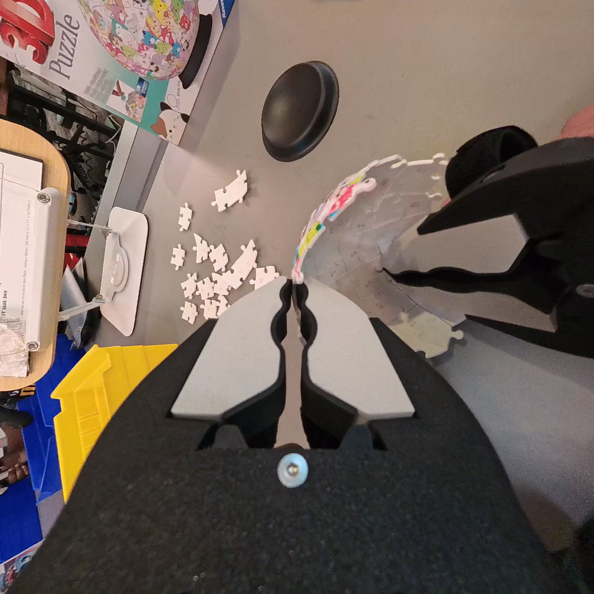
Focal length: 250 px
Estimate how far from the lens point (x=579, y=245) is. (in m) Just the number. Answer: 0.075
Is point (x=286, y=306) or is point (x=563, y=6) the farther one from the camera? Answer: point (x=563, y=6)
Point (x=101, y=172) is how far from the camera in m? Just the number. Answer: 2.105
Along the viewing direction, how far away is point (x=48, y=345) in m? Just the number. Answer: 0.347
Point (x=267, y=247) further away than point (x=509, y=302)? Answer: Yes.
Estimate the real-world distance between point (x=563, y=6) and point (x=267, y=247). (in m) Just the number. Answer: 0.252
